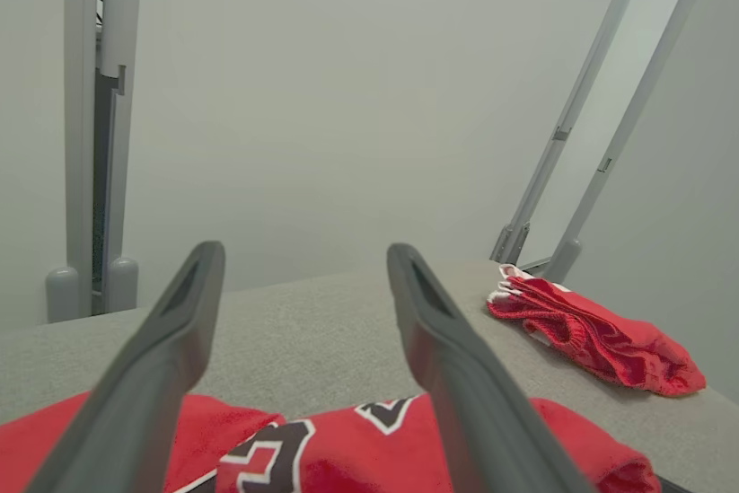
<question>Planning a pinch grasp on the cloth seen at (x=601, y=338): how wide is it?
[A] 2.3 inches [B] 1.1 inches [C] 5.0 inches</question>
<answer>A</answer>
<question>From where this photo was taken, how far away is the cloth seen at (x=601, y=338)?
[A] 15.6 inches [B] 7.2 inches</question>
<answer>A</answer>
<question>The cloth seen at (x=601, y=338), length end to end?
[A] 30.2 inches [B] 8.7 inches [C] 16.2 inches [D] 56.4 inches</question>
<answer>B</answer>
